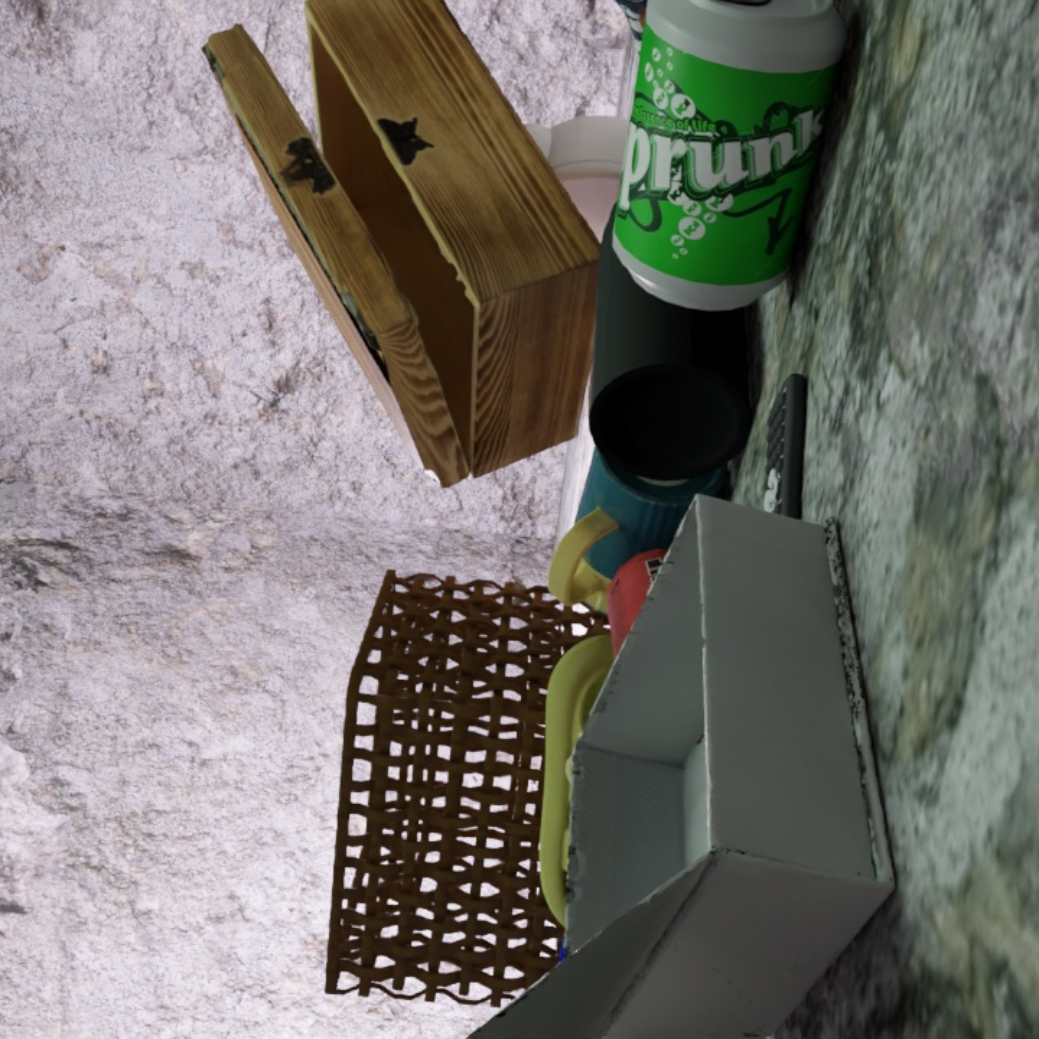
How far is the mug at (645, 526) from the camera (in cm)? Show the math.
Opposite edges: (552, 593), (726, 467)
Actual size parallel to the image plane ≈ 12.7 cm
Size in the image = √((726 - 552)² + (593 - 467)²) = 215 px
Focal length ≈ 1320 px
Distance from the camera = focal length · actual size / size in the image = 1320 · 12.7 / 215 = 78.0 cm
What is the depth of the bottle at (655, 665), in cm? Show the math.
Opposite edges: (677, 545), (677, 759)
Actual size parallel to the image plane ≈ 10.9 cm
Size in the image = 759 - 545 = 214 px
Distance from the camera = focal length · actual size / size in the image = 1320 · 10.9 / 214 = 67.2 cm
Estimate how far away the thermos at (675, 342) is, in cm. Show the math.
Opposite edges: (617, 209), (601, 457)
Actual size parallel to the image plane ≈ 14.4 cm
Size in the image = √((617 - 601)² + (457 - 209)²) = 249 px
Distance from the camera = focal length · actual size / size in the image = 1320 · 14.4 / 249 = 76.3 cm
